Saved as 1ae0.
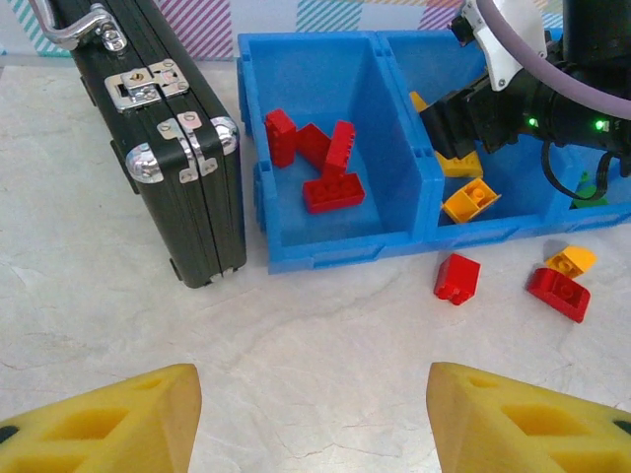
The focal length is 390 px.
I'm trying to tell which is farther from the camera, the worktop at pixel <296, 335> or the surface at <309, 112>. the surface at <309, 112>
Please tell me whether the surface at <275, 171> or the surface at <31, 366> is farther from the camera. the surface at <275, 171>
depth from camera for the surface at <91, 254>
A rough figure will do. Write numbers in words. three hundred ninety-two millimetres
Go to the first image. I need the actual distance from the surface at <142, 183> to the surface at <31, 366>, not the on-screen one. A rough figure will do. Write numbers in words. two hundred forty-eight millimetres
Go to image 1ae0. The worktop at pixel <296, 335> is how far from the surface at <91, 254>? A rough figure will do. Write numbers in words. two hundred twenty-four millimetres
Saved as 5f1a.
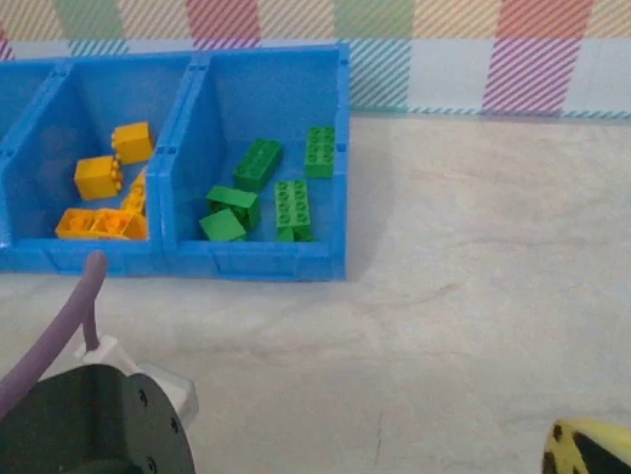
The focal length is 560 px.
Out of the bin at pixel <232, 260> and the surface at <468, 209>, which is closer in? the bin at pixel <232, 260>
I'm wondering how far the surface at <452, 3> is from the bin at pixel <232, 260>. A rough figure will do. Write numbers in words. three hundred seventy-three millimetres
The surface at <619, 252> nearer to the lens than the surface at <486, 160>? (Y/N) Y
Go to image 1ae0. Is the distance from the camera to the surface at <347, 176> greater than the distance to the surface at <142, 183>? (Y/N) Y
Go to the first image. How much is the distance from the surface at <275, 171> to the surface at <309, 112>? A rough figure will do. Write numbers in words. ninety-eight millimetres
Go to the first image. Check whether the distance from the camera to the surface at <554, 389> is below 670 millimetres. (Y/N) Y
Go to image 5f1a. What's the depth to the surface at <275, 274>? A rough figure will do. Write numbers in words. four hundred seventy-eight millimetres
